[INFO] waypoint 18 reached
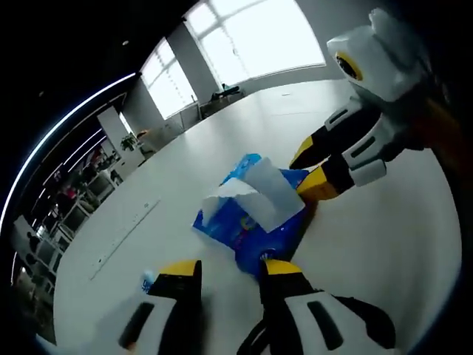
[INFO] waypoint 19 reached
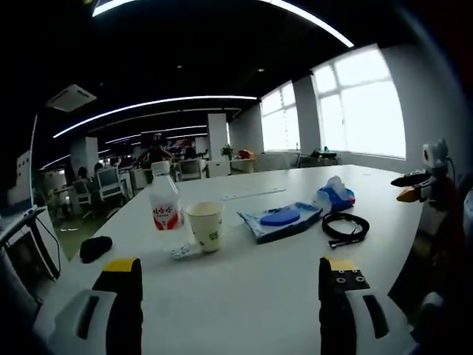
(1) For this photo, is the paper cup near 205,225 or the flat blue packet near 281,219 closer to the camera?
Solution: paper cup
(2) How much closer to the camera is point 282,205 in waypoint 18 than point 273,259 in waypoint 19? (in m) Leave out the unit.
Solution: 0.110
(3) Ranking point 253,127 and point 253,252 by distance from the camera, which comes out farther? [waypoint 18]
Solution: point 253,127
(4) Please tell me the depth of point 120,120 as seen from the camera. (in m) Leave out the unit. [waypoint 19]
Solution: 3.439
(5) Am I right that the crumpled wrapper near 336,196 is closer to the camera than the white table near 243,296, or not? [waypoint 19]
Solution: No.
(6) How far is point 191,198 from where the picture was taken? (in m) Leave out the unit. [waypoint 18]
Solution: 0.296
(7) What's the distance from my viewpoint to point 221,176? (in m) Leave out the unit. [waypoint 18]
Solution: 0.315
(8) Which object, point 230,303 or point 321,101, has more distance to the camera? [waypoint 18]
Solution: point 321,101
